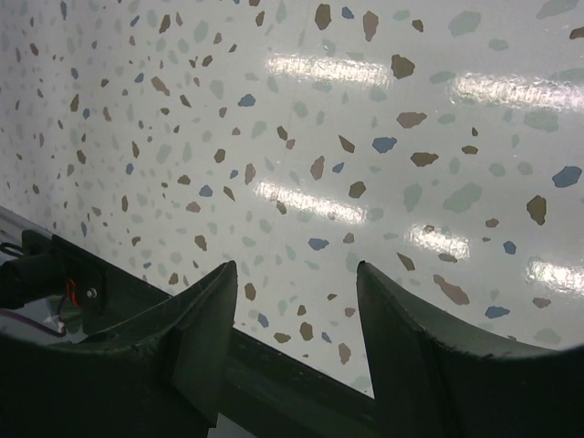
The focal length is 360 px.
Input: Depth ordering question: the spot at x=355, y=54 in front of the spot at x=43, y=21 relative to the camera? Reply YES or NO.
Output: YES
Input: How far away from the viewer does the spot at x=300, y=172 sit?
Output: About 12.4 inches.
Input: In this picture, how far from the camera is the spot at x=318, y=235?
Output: It's about 12.6 inches away.
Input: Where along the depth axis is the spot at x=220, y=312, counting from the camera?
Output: Estimated at 4.5 inches.
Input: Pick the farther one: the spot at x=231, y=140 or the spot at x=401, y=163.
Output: That's the spot at x=231, y=140.
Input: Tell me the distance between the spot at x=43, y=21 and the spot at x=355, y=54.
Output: 16.9 inches or so.
